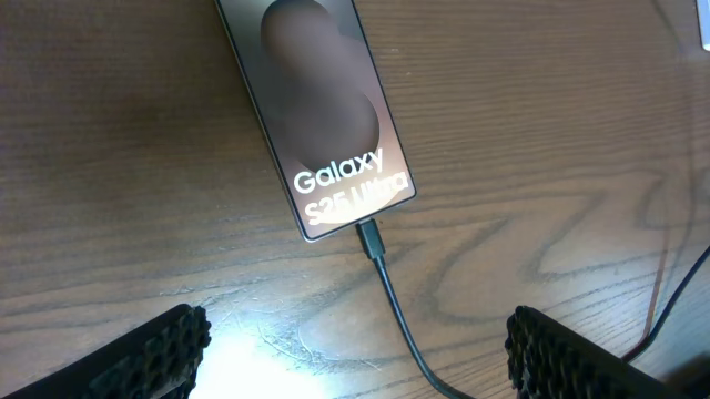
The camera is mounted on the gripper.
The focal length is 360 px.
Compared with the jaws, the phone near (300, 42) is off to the left.
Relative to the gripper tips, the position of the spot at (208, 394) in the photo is lower.
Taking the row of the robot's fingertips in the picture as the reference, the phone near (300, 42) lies above it.
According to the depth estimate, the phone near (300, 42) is 20 cm from the camera.
